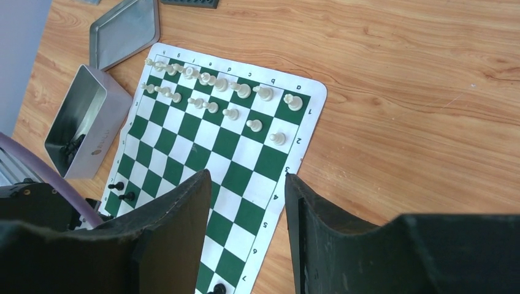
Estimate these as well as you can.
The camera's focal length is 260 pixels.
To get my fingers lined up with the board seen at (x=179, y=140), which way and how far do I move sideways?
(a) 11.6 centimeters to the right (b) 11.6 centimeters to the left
(b) 11.6 centimeters to the left
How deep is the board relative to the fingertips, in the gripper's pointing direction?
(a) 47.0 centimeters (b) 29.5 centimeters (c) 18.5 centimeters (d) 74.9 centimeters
(c) 18.5 centimeters
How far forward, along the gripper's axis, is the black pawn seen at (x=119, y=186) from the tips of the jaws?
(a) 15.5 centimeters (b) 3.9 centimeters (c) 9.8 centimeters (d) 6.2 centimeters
(a) 15.5 centimeters
